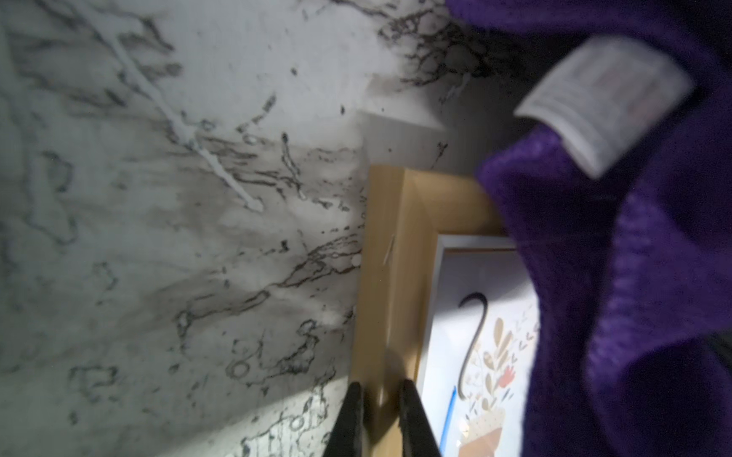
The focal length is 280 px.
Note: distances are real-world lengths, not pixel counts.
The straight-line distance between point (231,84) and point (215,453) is 10 cm.
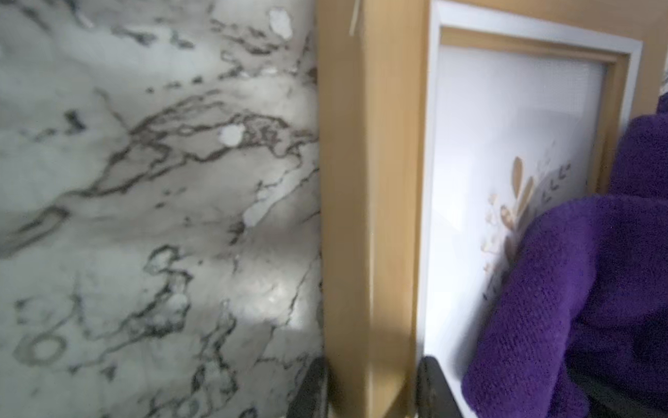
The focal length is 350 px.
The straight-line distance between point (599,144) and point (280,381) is 12 cm.
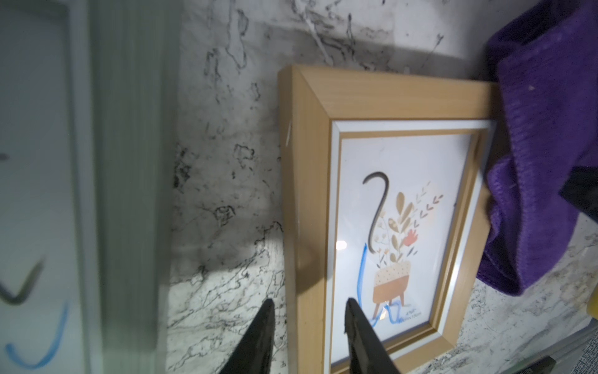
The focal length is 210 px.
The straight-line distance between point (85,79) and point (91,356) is 10 cm.
